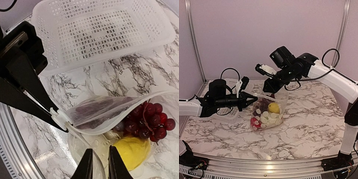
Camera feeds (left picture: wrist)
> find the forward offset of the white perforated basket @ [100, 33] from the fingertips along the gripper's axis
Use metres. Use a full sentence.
Moving straight along its axis, the tool tip reaches the level of the white perforated basket @ [100, 33] after 0.357 m.
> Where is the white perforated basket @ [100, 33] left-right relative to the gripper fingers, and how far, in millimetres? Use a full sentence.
To line the gripper up with the white perforated basket @ [100, 33], it needs to move 11 mm to the right.
